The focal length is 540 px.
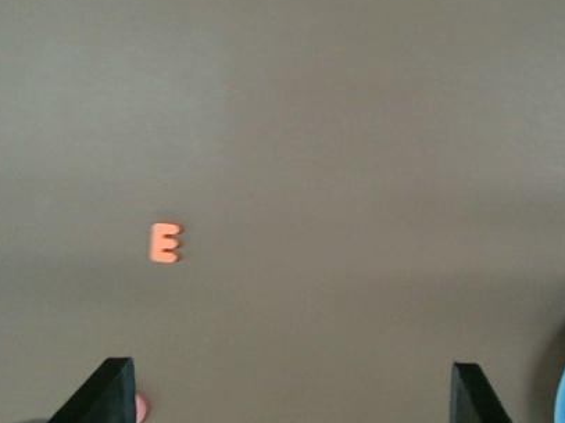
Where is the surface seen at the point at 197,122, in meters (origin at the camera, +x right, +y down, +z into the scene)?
(-0.067, -0.072, 0.439)

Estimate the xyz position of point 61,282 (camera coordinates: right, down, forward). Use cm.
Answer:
(-18.3, 5.8, 46.7)

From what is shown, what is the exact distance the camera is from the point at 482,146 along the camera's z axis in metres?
0.418

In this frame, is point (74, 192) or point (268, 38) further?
point (74, 192)

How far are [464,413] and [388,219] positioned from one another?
306 mm

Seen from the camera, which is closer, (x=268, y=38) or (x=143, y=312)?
(x=268, y=38)

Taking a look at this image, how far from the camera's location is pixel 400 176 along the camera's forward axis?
1.404 feet

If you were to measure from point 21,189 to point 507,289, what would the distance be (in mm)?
409

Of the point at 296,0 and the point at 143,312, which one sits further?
the point at 143,312

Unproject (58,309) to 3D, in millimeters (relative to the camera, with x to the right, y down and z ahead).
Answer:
(-186, 82, 471)

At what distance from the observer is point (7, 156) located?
45.9 centimetres

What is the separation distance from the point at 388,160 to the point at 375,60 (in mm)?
80

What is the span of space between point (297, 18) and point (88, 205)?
0.753 ft

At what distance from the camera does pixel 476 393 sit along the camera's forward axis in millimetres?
129

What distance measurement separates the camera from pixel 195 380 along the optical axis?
466mm

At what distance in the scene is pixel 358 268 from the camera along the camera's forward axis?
44.0 centimetres

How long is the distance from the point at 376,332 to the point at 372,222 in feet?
0.301

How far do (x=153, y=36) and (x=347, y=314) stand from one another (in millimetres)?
275

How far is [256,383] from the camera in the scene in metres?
0.461

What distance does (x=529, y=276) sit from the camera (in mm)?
427

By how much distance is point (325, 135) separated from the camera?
1.411 ft
